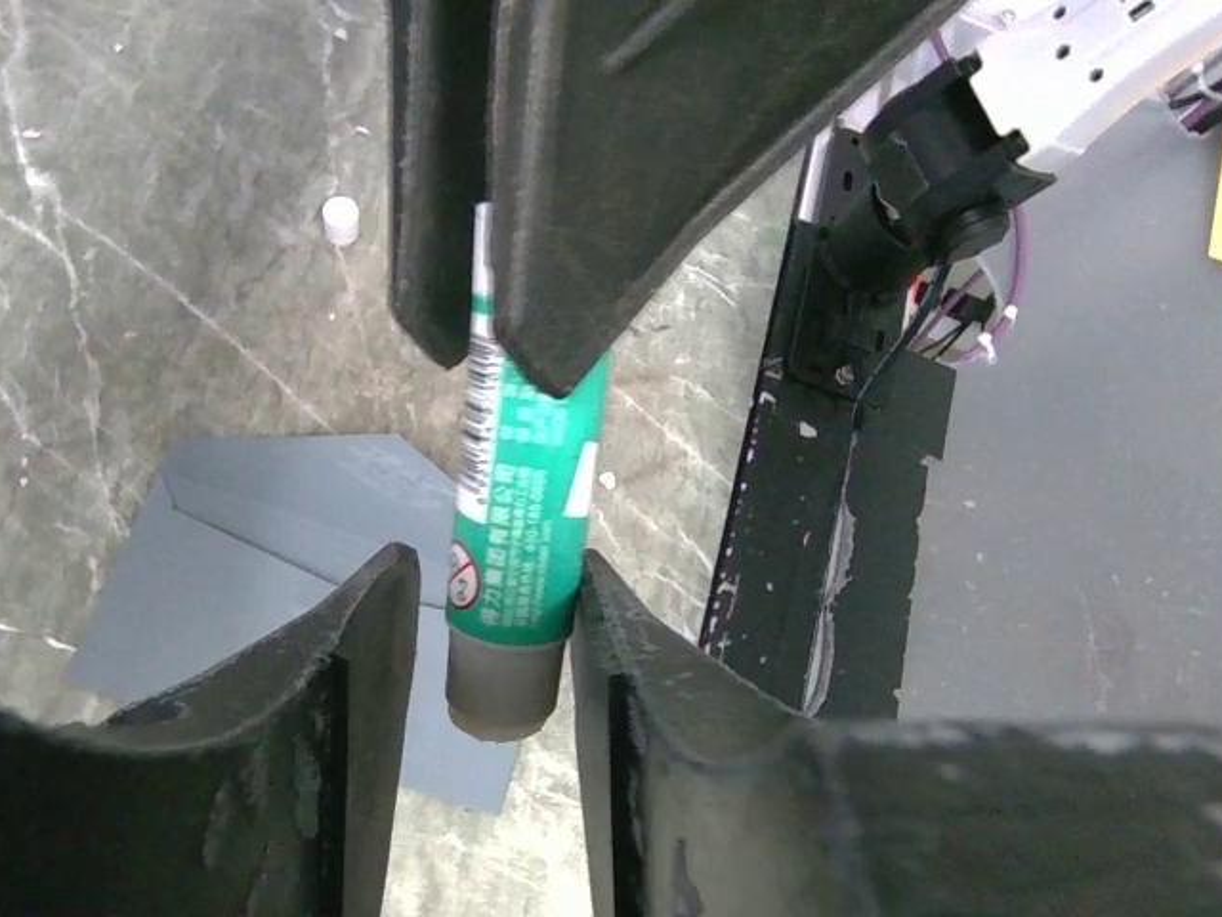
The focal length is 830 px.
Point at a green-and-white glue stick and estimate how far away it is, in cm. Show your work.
Location: (531, 434)
Endpoints: (462, 470), (592, 479)
Size in pixels = sqrt((592 - 462)^2 + (479 - 470)^2) = 130 px
Real size: about 1.9 cm
Distance = focal length * real size / size in pixels = 830 * 1.9 / 130 = 12.1 cm
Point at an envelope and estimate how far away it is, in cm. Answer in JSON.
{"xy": [273, 511], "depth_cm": 43.1}
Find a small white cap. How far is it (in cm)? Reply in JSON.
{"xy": [340, 211], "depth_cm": 46.8}
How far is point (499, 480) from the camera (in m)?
0.119
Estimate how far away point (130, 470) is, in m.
0.426
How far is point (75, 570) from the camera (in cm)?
40.7
